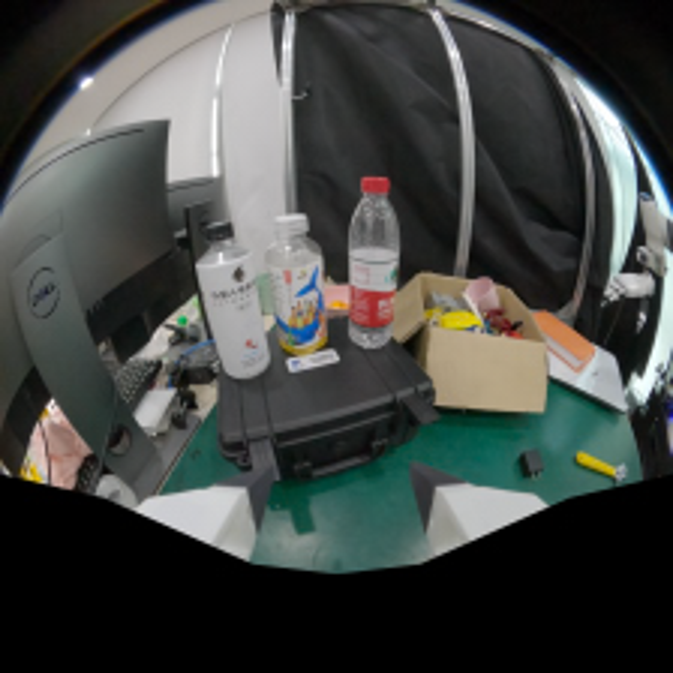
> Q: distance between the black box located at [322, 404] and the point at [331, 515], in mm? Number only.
151
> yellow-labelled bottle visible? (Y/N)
Y.
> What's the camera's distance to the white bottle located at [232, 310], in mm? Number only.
265
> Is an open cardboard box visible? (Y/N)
Y.
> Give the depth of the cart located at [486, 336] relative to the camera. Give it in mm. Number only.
No cart in this image.
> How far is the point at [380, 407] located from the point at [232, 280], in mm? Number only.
209
